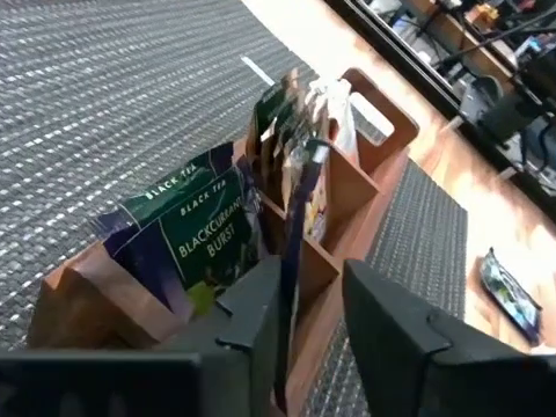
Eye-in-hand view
What's the camera's distance to the spot at pixel (13, 101)?
A. 1 in B. 4 in C. 2 in D. 7 in
Answer: D
The spot at pixel (475, 139) from the spot at pixel (9, 158), distance?
A. 22 in B. 33 in
Answer: A
Estimate the distance between the camera and the spot at pixel (89, 214).
A. 6 in B. 14 in C. 29 in
Answer: A
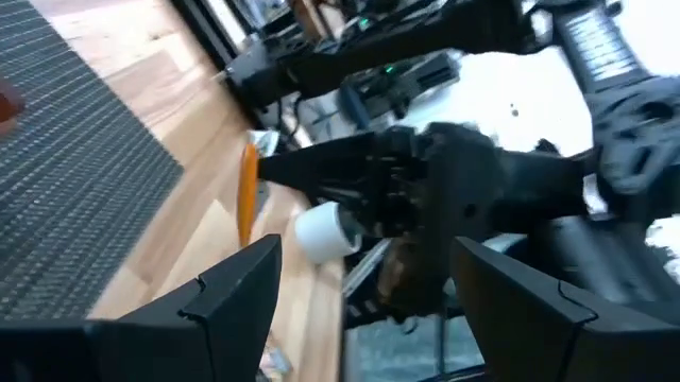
What's the camera's distance to the spot at pixel (53, 110)?
A. 23 in B. 11 in
Answer: B
The spot at pixel (465, 21) from the spot at pixel (337, 345), distance?
A. 9 in B. 19 in C. 5 in D. 2 in
Answer: B
Estimate the distance between the camera and the spot at pixel (337, 345).
A. 12 in B. 22 in
Answer: B
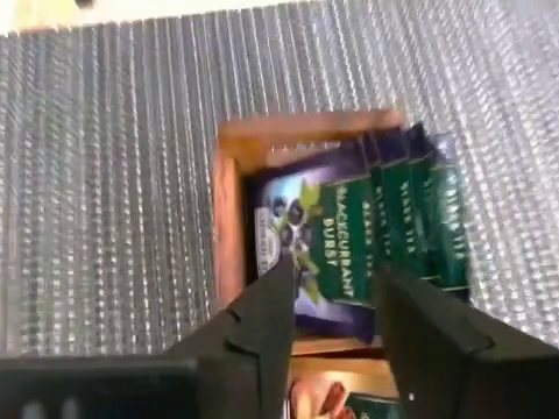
What's the camera's distance to the spot at pixel (262, 235)?
A. 3 in B. 18 in C. 6 in D. 10 in
Answer: C
The spot at pixel (219, 22) from the spot at pixel (515, 72), distance?
A. 7 in B. 15 in
Answer: A
Estimate the distance between the camera and the spot at pixel (431, 176).
A. 5 in B. 3 in
Answer: A
